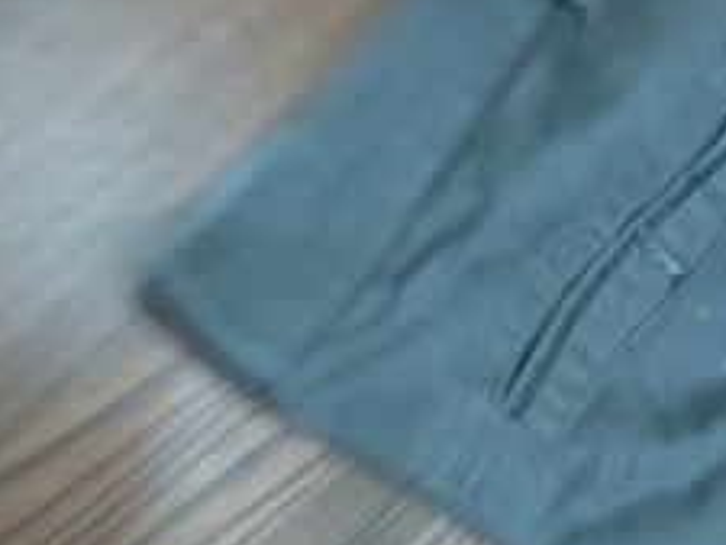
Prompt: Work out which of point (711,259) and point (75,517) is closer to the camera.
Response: Point (75,517).

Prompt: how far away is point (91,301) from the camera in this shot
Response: 10.4 inches.

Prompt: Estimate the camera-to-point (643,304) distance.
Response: 12.1 inches.

